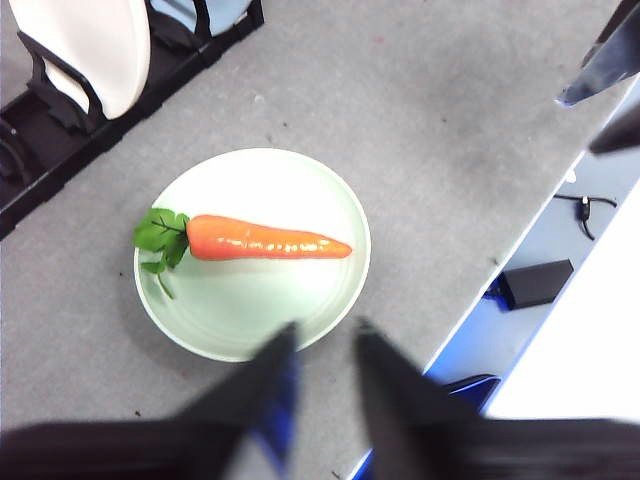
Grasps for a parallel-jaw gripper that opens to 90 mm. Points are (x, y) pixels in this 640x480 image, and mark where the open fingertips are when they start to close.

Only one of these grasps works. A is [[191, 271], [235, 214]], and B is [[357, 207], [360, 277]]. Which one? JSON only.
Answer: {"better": "A", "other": "too_narrow"}

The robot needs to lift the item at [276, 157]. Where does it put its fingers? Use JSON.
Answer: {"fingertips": [[222, 282], [266, 214]]}

